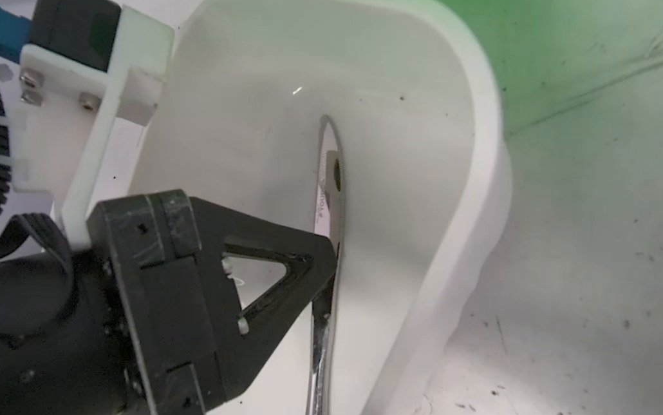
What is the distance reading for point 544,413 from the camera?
150 mm

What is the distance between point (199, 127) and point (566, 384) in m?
0.190

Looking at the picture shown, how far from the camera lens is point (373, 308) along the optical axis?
0.625ft

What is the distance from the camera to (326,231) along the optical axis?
0.692ft

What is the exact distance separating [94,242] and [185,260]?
31mm

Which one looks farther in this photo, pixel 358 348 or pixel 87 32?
pixel 358 348

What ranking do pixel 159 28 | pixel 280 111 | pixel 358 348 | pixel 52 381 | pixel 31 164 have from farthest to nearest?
pixel 280 111 > pixel 358 348 > pixel 159 28 > pixel 31 164 > pixel 52 381

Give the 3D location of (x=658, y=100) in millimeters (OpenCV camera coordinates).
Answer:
(103, -31, 149)

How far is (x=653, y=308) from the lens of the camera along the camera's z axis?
0.140 metres

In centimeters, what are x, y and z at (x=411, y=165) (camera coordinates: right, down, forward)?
(3.3, -1.6, 19.1)

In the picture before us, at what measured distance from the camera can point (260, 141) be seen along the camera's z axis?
0.248 metres

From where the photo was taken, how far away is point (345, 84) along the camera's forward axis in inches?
8.64

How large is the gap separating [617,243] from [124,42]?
179 mm

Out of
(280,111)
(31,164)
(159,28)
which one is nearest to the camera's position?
(31,164)

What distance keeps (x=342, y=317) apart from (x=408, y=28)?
116mm

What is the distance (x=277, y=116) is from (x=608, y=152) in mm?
155

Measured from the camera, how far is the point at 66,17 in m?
0.146

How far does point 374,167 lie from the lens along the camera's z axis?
7.95 inches

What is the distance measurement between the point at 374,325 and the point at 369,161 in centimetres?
6.9

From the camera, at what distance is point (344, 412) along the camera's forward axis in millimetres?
190

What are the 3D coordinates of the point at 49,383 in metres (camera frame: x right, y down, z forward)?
(-0.078, 0.046, 0.111)

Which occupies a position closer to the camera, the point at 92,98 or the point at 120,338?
the point at 120,338

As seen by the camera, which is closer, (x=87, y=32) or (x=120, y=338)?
(x=120, y=338)
